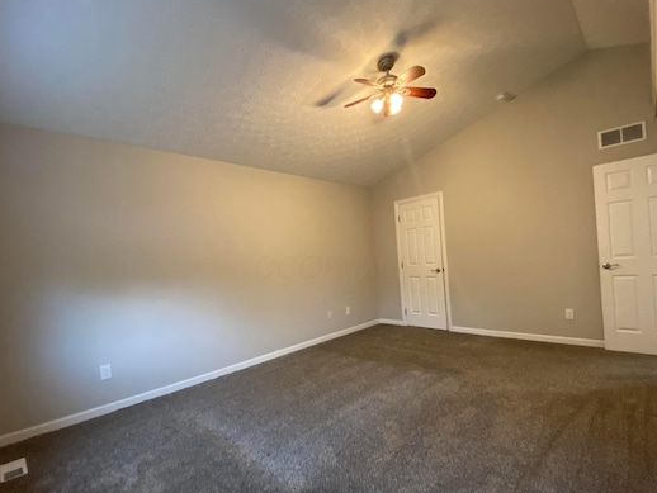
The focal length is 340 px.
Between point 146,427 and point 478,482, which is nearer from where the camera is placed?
point 478,482

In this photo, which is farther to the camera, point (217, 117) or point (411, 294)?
point (411, 294)

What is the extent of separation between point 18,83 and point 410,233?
15.1 feet

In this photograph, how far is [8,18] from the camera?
200 cm

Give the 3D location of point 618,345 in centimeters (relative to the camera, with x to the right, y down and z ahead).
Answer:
(309, 106, 348)

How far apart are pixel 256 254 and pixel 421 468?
118 inches

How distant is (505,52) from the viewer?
340 cm

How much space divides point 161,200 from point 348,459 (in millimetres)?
2894

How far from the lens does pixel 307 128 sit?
376 centimetres

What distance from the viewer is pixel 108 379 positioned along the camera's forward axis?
2989 mm

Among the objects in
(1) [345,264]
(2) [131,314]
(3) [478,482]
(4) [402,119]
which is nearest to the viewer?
(3) [478,482]

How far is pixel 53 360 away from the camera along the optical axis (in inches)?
108

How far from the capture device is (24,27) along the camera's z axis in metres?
2.06

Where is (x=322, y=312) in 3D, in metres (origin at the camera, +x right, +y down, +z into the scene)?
(-0.08, 0.98, 4.92)

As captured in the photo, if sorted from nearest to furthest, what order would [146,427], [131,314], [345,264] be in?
[146,427] < [131,314] < [345,264]

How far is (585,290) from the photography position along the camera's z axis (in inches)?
149

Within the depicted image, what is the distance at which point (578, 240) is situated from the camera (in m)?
3.82

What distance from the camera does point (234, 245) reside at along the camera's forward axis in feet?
13.1

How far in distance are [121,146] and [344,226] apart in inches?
123

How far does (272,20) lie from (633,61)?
145 inches

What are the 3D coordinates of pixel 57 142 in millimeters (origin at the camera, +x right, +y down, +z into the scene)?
(-2262, -857, 2937)

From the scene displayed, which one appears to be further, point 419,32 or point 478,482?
point 419,32

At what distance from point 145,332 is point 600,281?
15.7 feet
